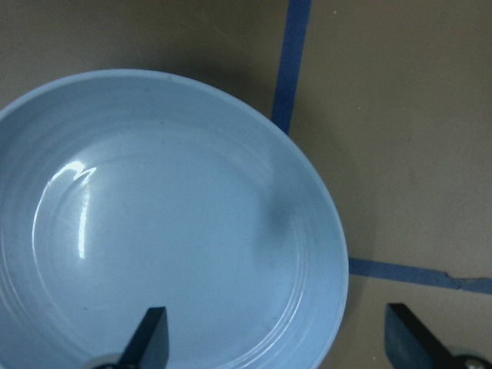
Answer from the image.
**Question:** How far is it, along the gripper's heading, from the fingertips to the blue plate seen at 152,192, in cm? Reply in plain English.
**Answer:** Moving straight along its axis, the tool tip reaches the level of the blue plate seen at 152,192 after 2.9 cm.

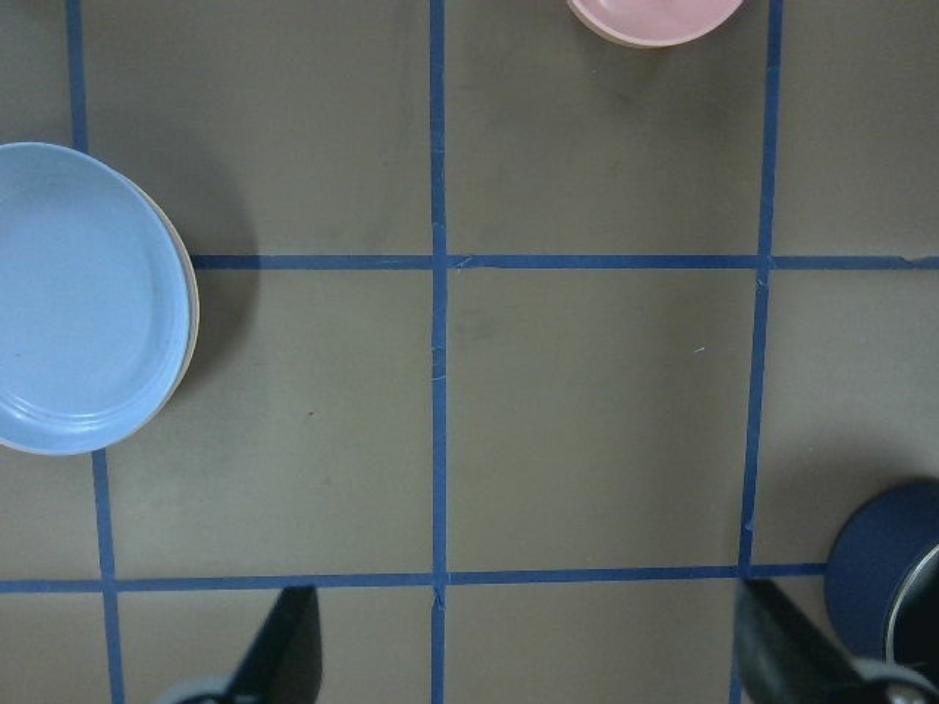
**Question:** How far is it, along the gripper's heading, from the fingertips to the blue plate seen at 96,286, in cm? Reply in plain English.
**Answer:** Moving straight along its axis, the tool tip reaches the level of the blue plate seen at 96,286 after 31.9 cm.

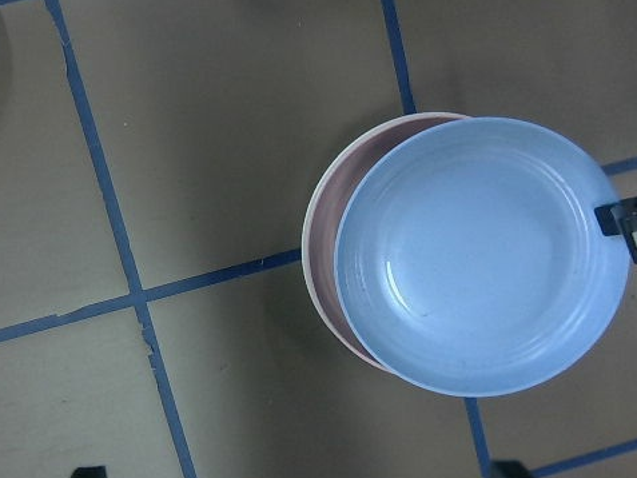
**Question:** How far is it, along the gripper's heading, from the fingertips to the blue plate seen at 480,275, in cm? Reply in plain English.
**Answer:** Moving straight along its axis, the tool tip reaches the level of the blue plate seen at 480,275 after 28.4 cm.

